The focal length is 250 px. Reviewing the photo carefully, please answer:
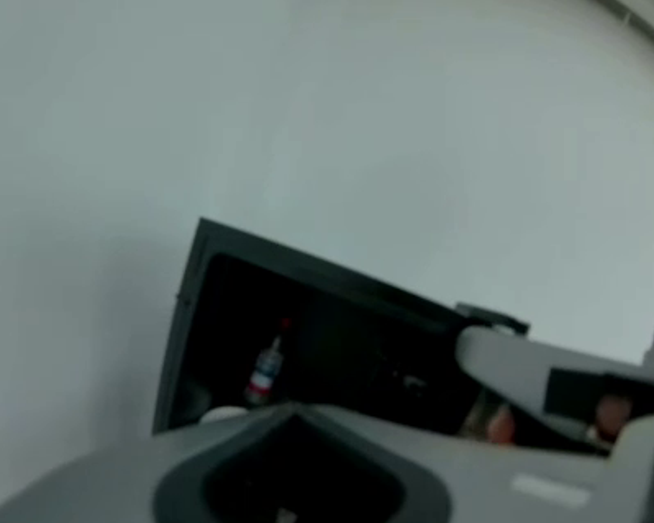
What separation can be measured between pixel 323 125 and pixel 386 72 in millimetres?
270

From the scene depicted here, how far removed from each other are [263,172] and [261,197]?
0.075 meters

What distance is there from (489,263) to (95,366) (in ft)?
3.335

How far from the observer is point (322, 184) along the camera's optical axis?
68.1 cm

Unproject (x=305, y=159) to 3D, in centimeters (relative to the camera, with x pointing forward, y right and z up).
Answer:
(69.1, -5.6, 29.4)

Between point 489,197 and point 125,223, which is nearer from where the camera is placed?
point 125,223

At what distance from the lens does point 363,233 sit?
2.157 ft

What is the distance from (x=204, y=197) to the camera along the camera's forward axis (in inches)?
25.00

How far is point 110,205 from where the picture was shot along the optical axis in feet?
1.231

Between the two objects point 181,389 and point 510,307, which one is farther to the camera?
point 510,307

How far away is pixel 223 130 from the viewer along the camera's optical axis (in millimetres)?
627

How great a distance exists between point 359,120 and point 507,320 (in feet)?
2.192

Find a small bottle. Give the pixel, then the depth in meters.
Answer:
[267,372], 0.510 meters

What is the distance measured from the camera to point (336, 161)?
2.231 feet

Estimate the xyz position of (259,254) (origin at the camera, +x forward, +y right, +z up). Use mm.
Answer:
(270, -75, 8)

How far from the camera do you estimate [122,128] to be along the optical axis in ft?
1.136

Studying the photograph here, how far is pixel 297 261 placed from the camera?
26.3 centimetres

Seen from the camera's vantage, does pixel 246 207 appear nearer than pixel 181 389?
No
